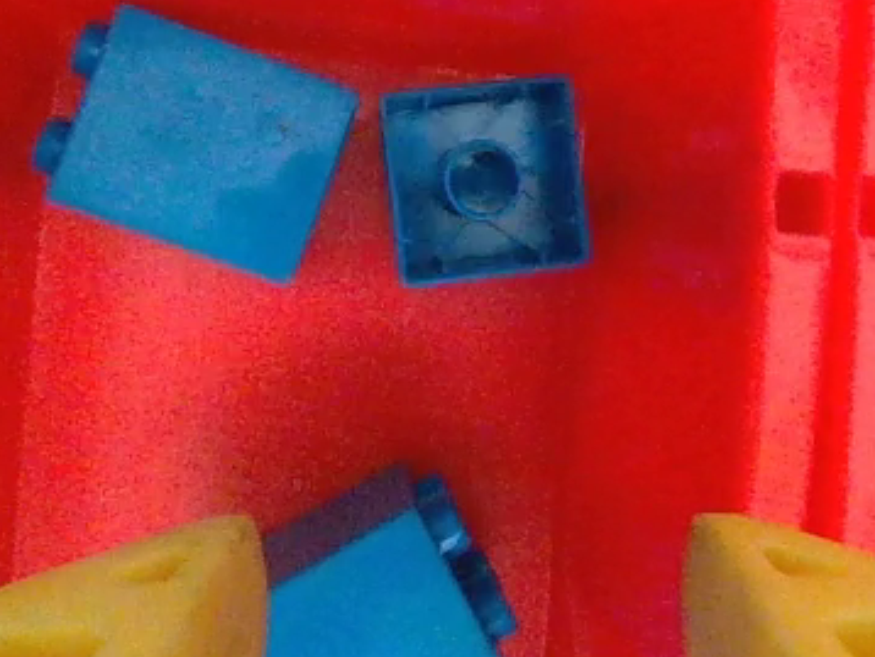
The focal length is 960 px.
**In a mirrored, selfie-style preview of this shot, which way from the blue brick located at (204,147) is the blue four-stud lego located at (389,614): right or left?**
Left.

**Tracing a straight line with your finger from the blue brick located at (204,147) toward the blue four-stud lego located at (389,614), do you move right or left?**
Right.

